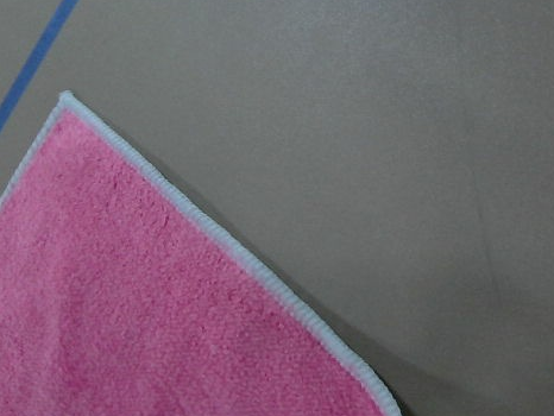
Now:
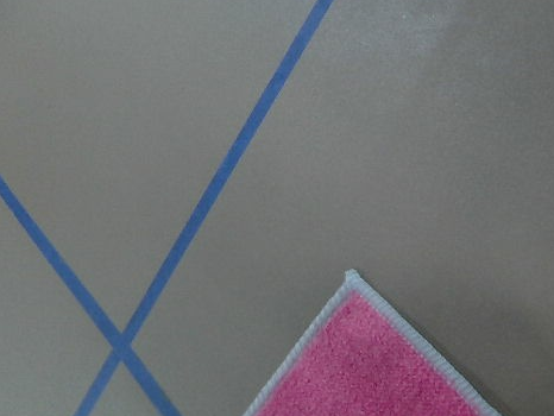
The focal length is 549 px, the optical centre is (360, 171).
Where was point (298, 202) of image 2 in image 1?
[132, 54]
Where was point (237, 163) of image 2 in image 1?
[69, 17]
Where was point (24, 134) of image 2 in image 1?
out of view
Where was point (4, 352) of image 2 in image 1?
out of view
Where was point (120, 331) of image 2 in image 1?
out of view
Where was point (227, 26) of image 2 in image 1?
out of view
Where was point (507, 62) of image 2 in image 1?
out of view
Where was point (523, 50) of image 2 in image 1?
out of view
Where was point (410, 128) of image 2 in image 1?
out of view
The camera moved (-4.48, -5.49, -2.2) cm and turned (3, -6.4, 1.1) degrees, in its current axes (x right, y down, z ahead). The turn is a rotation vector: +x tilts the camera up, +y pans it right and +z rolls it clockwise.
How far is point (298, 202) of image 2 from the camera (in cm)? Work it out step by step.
Same point in image 1: (132, 54)
Lens distortion: small
Without the rotation = (132, 54) rotated by (-3, 6.4, -1.1) degrees = (201, 91)
Shift in y = 91 - 202 = -111 px
Pixels from centre = 91 - 171 = -80 px
Depth = (focal length * move down - pixels from centre * move ahead) / shift = (549 * (-5.49) - (-80) * (-2.2)) / (-111) = (-3014.01 - 176) / (-111) = -3190.01 / (-111) = 28.7 cm
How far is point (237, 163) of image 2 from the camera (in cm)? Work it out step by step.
Same point in image 1: (69, 17)
Lens distortion: small
Without the rotation = (69, 17) rotated by (-3, 6.4, -1.1) degrees = (144, 59)
Shift in y = 59 - 163 = -104 px
Pixels from centre = 59 - 171 = -112 px
Depth = (focal length * move down - pixels from centre * move ahead) / shift = (549 * (-5.49) - (-112) * (-2.2)) / (-104) = (-3014.01 - 246.4) / (-104) = -3260.41 / (-104) = 31.4 cm
